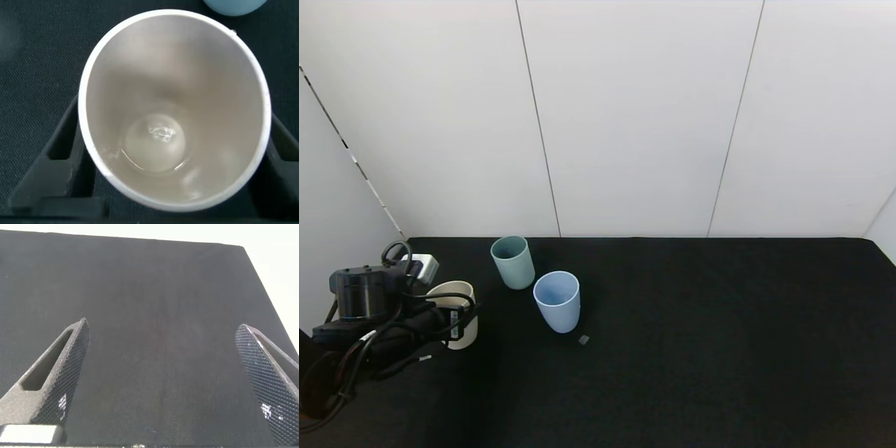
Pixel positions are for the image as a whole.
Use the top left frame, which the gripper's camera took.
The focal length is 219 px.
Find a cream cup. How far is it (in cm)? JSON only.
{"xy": [203, 64], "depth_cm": 10.3}
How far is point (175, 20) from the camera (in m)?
0.087
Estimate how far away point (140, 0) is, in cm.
21.4
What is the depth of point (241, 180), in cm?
7.1
